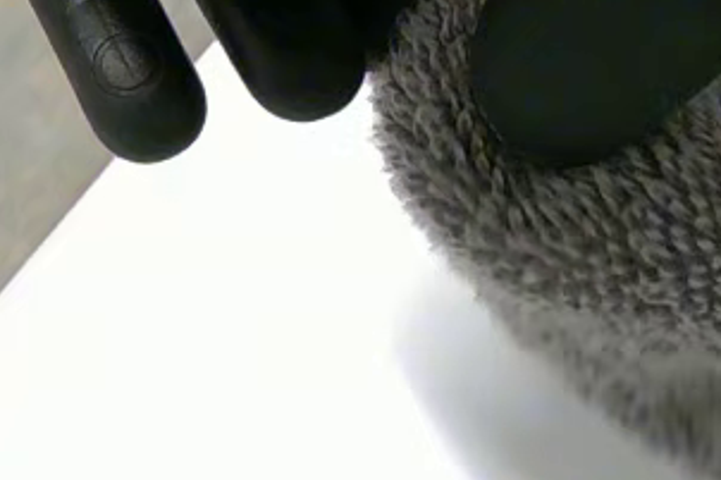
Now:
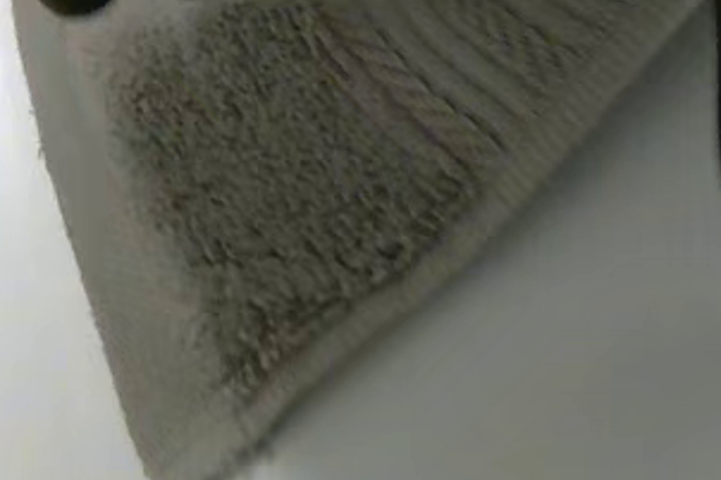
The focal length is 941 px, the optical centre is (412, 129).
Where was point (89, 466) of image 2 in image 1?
out of view
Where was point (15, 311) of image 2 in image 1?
out of view
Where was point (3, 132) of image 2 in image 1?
out of view
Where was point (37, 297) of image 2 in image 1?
out of view
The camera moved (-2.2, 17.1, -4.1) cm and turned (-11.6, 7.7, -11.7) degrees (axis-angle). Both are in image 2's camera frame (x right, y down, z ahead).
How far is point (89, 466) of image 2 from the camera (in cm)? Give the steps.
In image 1: out of view, so can't triangulate
Estimated depth ≈ 14.9 cm
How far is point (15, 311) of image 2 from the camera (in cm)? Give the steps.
In image 1: out of view, so can't triangulate
Estimated depth ≈ 18.4 cm
